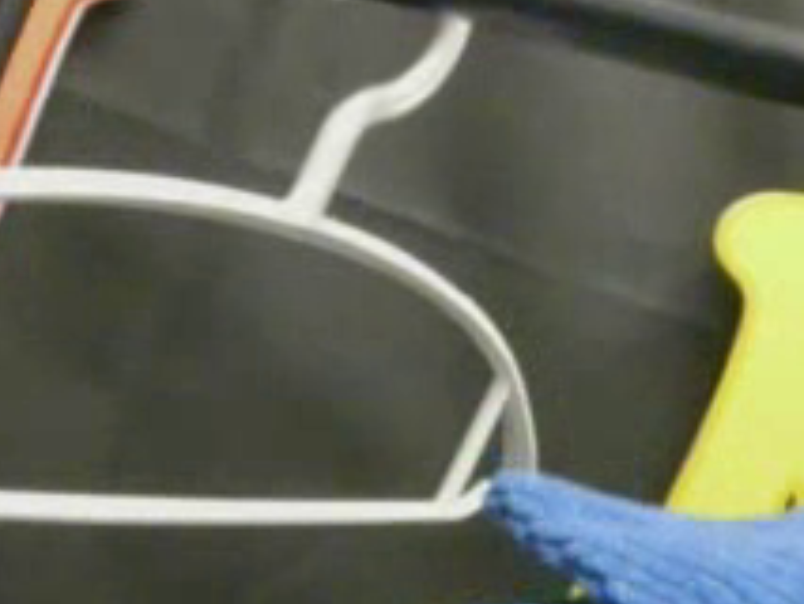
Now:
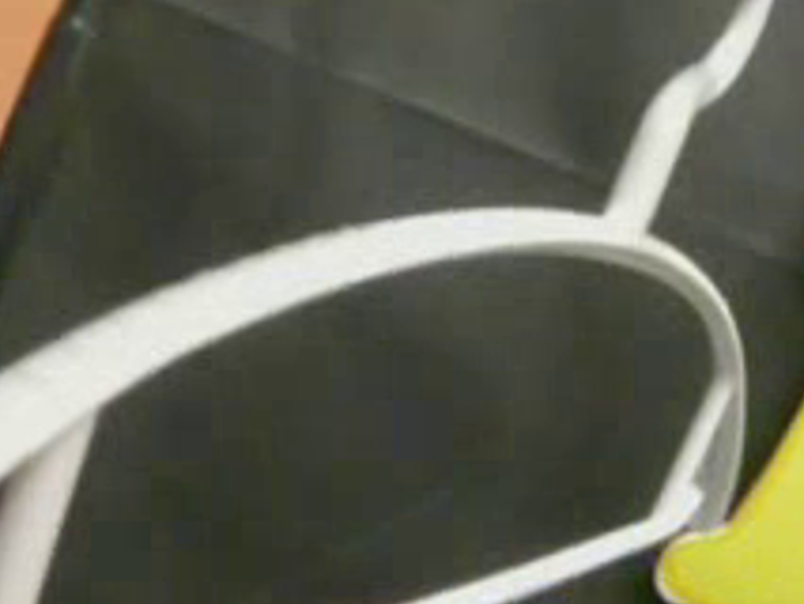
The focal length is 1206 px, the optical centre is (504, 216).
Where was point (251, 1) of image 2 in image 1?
[164, 97]
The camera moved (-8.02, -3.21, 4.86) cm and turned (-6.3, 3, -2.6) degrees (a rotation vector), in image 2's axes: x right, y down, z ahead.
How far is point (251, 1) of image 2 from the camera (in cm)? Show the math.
Match in image 1: (164, 97)
Lens distortion: too large to triangulate
Depth ≈ 48.2 cm
